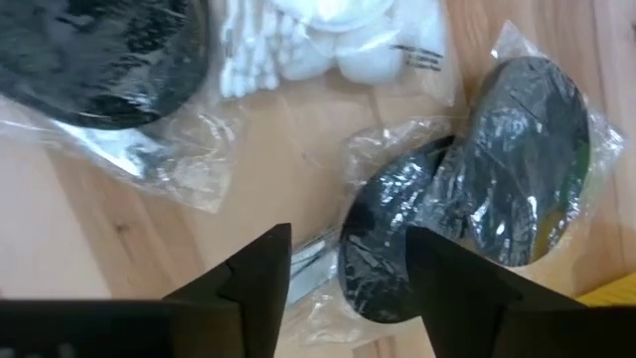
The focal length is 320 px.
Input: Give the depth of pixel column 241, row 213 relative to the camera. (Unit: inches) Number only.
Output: 5.5
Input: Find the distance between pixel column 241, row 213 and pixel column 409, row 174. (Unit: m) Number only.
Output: 0.072
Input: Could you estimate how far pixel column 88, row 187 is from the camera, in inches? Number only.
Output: 5.0
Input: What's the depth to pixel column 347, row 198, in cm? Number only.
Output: 14.8
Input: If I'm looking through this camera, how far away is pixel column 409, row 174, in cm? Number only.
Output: 12.4
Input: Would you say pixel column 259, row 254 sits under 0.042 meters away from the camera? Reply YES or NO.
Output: NO
